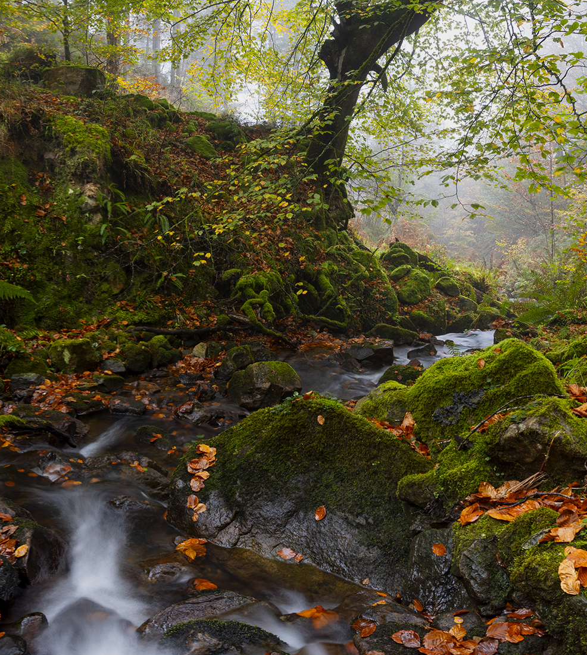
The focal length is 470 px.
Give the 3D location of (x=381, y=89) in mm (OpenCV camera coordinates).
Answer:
(1911, -5149, 9748)

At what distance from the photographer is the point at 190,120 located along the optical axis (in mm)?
13852

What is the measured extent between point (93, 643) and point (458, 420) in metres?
3.28

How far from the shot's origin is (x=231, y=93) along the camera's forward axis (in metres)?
13.5

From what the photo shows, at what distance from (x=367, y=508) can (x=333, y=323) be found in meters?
7.99

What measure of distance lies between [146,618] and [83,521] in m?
1.46

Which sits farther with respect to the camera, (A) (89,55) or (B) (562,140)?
(A) (89,55)

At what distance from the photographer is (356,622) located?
3.22 metres

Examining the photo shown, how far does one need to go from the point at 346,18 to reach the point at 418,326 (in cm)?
838

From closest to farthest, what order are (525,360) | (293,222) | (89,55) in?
1. (525,360)
2. (293,222)
3. (89,55)

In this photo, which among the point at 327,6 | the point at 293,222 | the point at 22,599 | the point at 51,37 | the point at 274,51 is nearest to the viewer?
the point at 22,599

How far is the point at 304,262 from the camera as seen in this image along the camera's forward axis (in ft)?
38.7

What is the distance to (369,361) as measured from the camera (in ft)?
32.8

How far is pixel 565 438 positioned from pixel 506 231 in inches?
1491

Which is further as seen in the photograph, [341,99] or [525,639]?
[341,99]

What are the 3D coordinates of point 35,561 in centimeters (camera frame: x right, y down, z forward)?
(-202, 182, 375)

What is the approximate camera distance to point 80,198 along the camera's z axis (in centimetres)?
928

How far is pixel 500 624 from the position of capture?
2.67 meters

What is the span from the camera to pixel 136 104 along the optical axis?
502 inches

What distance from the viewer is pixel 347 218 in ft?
48.2

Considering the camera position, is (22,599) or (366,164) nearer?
(22,599)

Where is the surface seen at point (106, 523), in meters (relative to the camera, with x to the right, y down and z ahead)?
(-1.79, 1.87, 4.58)

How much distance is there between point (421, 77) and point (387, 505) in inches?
433
